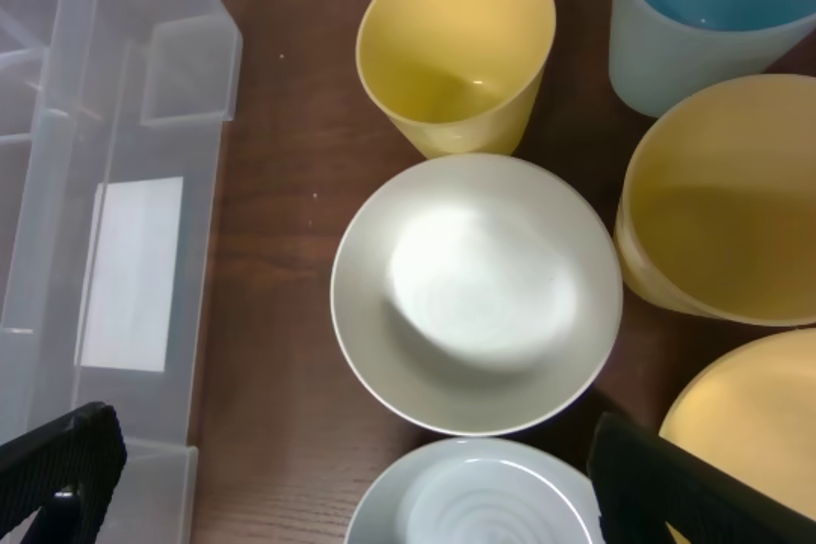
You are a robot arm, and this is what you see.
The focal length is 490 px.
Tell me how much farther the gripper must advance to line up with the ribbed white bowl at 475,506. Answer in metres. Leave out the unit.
0.091
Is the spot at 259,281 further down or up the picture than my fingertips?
up
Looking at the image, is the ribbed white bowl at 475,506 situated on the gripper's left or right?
right
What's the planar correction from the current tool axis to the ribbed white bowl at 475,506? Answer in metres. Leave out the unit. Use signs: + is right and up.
[0.059, -0.125]
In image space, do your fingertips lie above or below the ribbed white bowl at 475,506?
above
